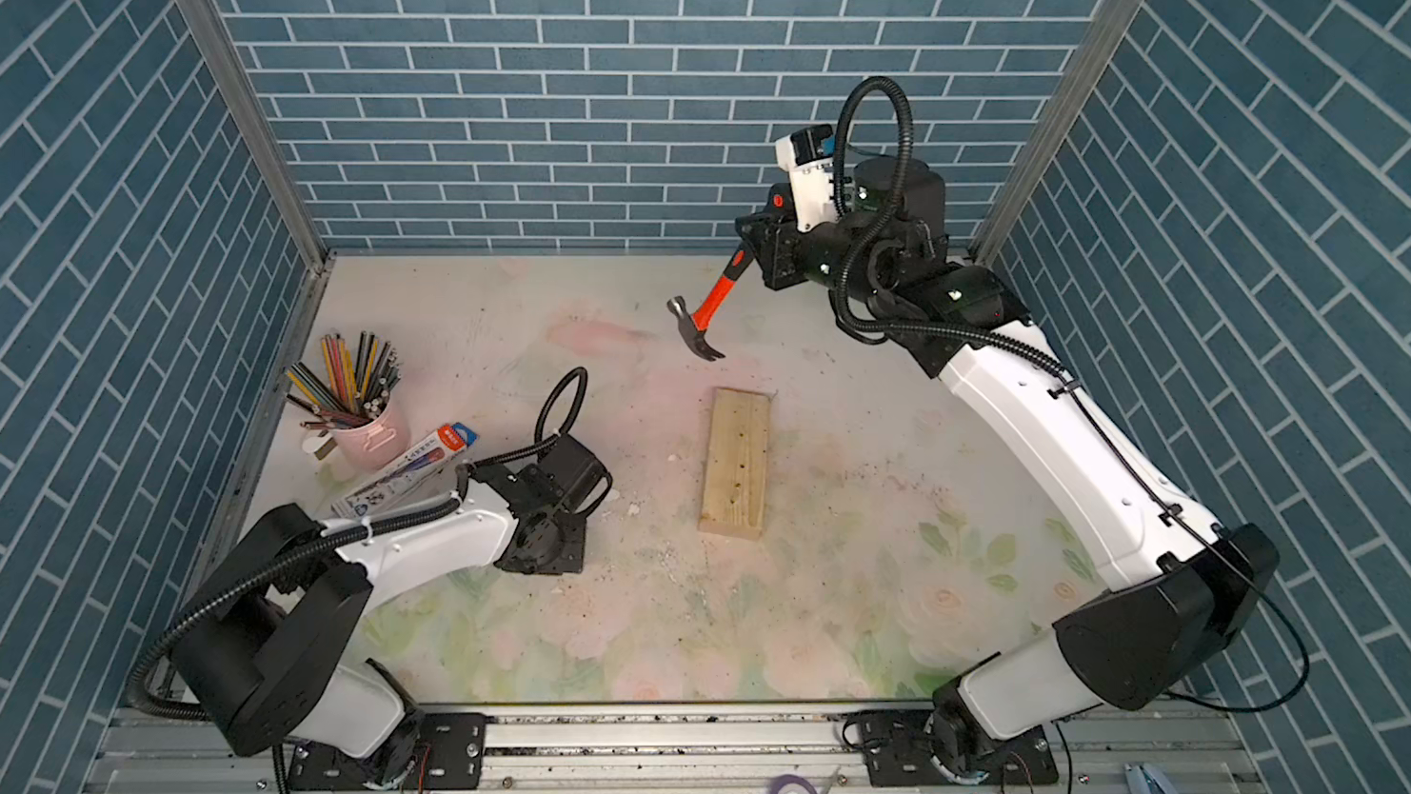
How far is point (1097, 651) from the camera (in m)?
0.464
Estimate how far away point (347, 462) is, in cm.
96.2
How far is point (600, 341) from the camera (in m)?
1.115
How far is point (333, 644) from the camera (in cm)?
44.5
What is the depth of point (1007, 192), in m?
1.162
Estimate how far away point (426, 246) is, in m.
1.274
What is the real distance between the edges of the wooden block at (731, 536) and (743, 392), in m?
0.207
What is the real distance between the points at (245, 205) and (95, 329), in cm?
36.2
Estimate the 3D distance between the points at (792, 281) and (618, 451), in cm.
42.6
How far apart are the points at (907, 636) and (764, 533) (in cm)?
20.0
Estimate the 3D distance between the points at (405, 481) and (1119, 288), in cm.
99.3
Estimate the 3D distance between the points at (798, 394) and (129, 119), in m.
0.930
